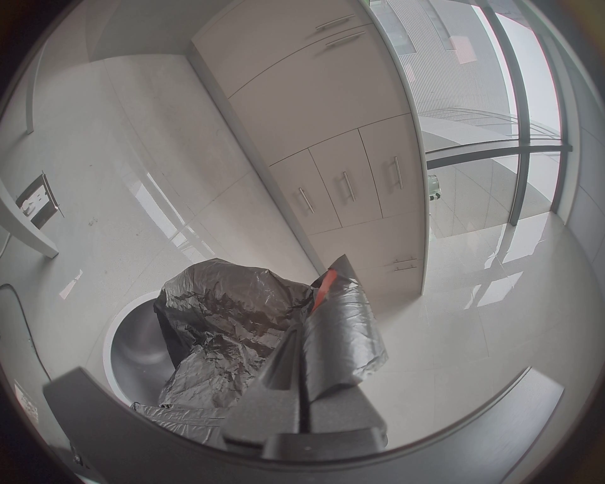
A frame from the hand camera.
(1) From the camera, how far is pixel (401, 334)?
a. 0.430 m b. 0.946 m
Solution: b.
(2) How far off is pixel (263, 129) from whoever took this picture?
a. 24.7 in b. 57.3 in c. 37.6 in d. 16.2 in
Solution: a.
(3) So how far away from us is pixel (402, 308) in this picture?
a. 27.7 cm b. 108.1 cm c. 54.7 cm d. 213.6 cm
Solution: b.
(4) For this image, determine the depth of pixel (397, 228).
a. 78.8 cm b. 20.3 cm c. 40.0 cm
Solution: a.
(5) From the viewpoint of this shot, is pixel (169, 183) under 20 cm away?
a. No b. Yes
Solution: a.
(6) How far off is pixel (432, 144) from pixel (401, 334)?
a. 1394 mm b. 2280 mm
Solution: a.
